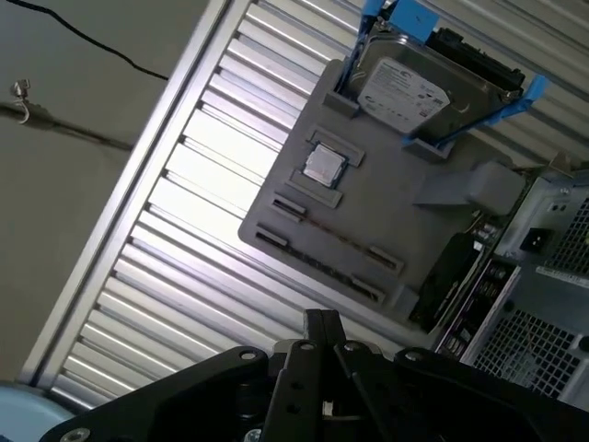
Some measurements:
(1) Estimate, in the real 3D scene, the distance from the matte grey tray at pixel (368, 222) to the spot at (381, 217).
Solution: 14 millimetres.
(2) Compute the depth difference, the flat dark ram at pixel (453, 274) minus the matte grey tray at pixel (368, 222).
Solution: -63 millimetres.
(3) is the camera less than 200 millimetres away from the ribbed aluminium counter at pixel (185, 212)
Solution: Nope.
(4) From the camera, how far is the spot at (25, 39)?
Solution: 1126 millimetres.
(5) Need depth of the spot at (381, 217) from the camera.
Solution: 368 millimetres.
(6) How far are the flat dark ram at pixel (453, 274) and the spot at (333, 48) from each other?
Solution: 247 millimetres.
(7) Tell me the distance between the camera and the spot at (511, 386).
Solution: 92 millimetres.
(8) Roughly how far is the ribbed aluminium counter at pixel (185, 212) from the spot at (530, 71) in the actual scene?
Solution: 384 millimetres.
